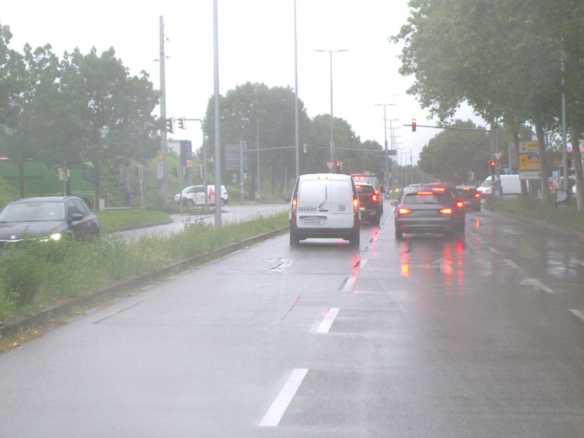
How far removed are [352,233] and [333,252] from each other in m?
0.66

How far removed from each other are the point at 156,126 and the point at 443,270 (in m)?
37.1

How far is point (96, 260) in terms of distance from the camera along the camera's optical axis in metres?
20.5

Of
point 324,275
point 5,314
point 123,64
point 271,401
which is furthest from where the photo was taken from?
point 123,64

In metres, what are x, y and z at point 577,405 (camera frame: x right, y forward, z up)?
(2.04, 10.48, -1.32)

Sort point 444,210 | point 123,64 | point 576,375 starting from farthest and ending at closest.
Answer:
point 123,64
point 444,210
point 576,375

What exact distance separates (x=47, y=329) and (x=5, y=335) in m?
1.55

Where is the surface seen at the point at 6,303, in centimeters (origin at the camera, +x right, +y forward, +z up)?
(-283, 1458, -83)

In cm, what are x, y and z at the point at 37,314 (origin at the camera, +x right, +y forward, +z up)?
(-268, 1547, -100)

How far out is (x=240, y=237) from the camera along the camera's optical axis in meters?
33.3

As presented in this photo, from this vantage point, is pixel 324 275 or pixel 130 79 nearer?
pixel 324 275

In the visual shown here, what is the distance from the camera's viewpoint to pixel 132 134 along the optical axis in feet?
251

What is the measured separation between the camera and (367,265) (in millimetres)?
35661

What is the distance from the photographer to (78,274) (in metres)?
17.9

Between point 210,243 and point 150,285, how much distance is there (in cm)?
672

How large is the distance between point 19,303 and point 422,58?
160ft

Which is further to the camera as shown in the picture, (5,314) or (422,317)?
(422,317)

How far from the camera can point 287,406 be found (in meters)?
10.5

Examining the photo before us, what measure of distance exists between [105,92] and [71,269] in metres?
59.3

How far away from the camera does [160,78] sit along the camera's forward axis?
76.7 meters

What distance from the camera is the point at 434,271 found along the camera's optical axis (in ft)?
134

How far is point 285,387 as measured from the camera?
11.2 meters

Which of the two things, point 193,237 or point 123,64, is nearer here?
point 193,237
